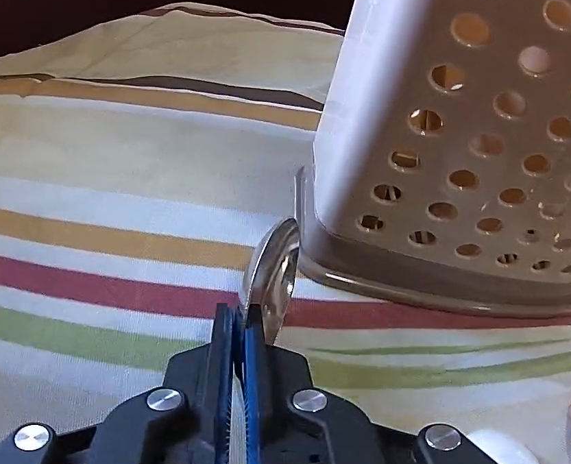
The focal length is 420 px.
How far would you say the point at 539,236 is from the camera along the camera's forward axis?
0.133m

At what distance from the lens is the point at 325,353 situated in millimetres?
140

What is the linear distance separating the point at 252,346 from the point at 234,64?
22.2 centimetres

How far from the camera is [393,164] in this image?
0.117 metres

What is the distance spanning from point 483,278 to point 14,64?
0.318 meters

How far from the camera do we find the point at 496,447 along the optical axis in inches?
4.81

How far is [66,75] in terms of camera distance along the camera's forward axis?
22.6 centimetres

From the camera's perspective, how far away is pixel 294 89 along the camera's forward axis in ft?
0.850

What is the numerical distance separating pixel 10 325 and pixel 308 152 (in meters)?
0.152

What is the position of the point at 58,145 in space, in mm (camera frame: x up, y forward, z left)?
(39, 171, 104)

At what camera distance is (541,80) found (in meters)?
0.087

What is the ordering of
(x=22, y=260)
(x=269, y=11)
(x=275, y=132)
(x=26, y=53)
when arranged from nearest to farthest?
(x=22, y=260) < (x=275, y=132) < (x=26, y=53) < (x=269, y=11)

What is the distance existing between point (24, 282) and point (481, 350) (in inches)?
6.94

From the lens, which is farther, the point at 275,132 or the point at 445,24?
the point at 275,132

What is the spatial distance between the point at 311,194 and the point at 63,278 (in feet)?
0.319

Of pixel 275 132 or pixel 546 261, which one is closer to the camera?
pixel 546 261

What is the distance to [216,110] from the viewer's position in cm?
21.2

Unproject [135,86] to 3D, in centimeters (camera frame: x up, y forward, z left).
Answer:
(8.4, 22.1, 8.5)

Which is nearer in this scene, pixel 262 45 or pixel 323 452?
pixel 323 452

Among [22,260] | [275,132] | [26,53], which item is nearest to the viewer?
[22,260]

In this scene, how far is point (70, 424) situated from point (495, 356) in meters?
0.158

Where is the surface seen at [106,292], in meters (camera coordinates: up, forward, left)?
(-0.021, 0.135, 0.061)

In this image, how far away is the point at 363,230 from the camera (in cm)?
13.9
